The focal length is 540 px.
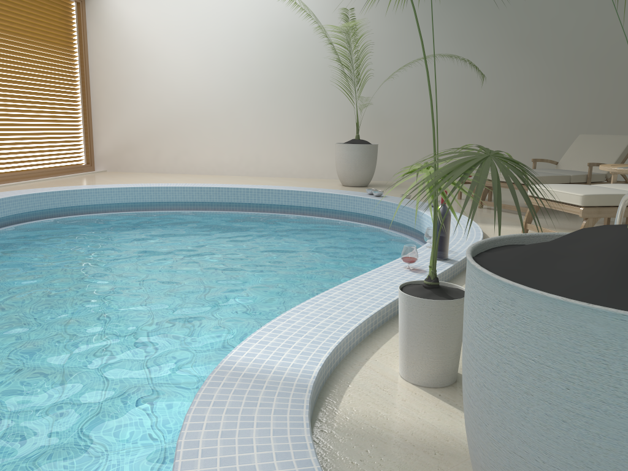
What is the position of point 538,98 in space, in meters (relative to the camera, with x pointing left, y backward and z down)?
(-3.58, -8.66, -2.18)

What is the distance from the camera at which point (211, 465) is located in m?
1.31

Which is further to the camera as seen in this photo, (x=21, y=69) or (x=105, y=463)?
(x=21, y=69)

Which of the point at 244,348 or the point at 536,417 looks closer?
the point at 536,417

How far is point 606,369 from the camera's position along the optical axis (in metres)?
0.78

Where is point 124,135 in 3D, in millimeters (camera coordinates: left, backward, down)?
(3414, -9782, -1803)

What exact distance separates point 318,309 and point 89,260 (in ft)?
9.33

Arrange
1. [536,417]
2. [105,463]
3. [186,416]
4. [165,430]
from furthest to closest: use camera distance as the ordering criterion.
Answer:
1. [165,430]
2. [105,463]
3. [186,416]
4. [536,417]

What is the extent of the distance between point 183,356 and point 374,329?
99 cm

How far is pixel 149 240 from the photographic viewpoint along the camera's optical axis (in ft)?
17.7

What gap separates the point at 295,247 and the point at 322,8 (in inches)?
208

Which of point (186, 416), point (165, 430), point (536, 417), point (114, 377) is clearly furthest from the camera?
point (114, 377)

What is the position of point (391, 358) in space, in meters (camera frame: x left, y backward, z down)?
(-0.30, -2.14, 0.48)

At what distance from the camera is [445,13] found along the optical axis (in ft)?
28.3

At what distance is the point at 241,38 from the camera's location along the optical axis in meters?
9.15

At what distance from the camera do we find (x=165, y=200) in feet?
23.5

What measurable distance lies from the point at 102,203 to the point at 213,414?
589 cm

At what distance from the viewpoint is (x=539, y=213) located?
6.03 m

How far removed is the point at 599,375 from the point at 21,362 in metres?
2.62

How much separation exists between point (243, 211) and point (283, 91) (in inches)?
113

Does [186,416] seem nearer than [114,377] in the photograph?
Yes

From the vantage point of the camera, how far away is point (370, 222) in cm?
658

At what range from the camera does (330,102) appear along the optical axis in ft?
30.0
